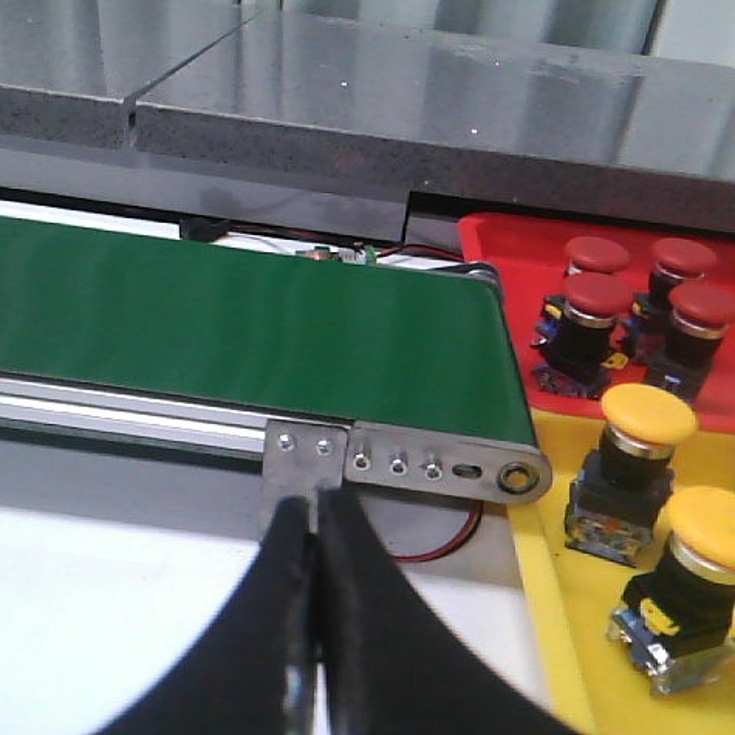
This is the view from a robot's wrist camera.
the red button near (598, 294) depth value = 400 mm
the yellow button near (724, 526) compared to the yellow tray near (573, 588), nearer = the yellow button
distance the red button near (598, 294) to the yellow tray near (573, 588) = 153 mm
